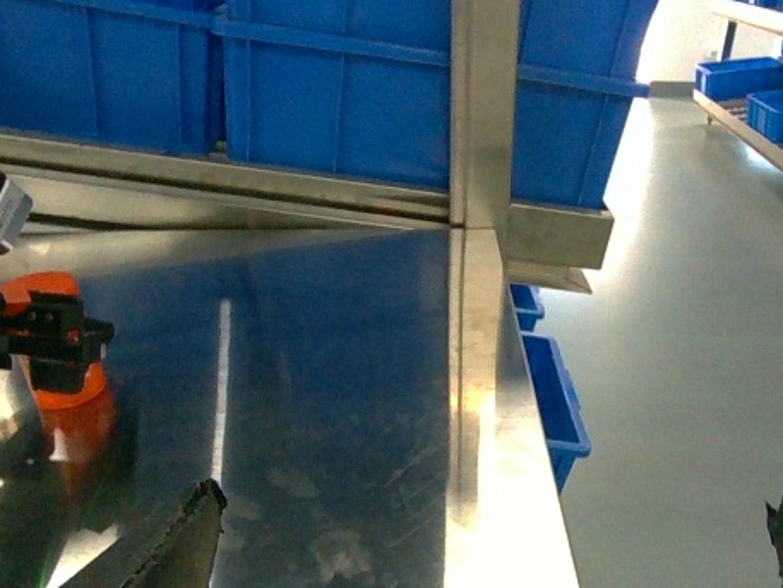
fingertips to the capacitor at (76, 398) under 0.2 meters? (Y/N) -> N
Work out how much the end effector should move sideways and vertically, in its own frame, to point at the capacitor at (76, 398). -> left by 0.258 meters and down by 0.195 meters
